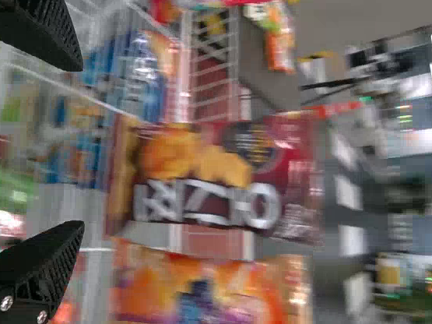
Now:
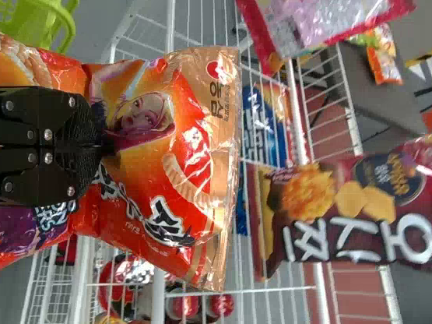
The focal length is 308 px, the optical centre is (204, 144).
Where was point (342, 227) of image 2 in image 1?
[195, 189]
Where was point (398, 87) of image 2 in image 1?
[288, 77]
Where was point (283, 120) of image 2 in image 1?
[166, 75]
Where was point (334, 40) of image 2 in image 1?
[231, 3]
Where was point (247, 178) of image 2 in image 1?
[113, 128]
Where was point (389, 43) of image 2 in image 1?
[289, 34]
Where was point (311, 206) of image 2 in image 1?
[170, 166]
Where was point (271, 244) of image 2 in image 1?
[122, 201]
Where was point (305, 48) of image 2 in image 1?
[202, 3]
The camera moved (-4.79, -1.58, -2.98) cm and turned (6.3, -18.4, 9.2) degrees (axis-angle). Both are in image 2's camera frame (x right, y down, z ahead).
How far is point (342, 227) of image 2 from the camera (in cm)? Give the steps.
In image 1: (195, 189)
Lens distortion: small
Corrected for the turn = (195, 189) rotated by (-6.3, 18.4, -9.2) degrees = (308, 220)
Disparity in x = 308 - 342 = -34 px
Pixels from centre = 308 - 204 = 104 px
Depth = (focal length · move right - pixels from centre · move ahead) / disparity = (308 · (-4.79) - 104 · (-2.98)) / (-34) = (-1475.32 - (-309.92)) / (-34) = -1165.4 / (-34) = 34.3 cm
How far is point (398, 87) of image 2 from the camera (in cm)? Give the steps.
In image 1: (288, 77)
Lens distortion: small
Corrected for the turn = (288, 77) rotated by (-6.3, 18.4, -9.2) degrees = (394, 82)
Disparity in y = 82 - 87 = -5 px, too small to triangulate
Estimated depth ≈ 138.9 cm
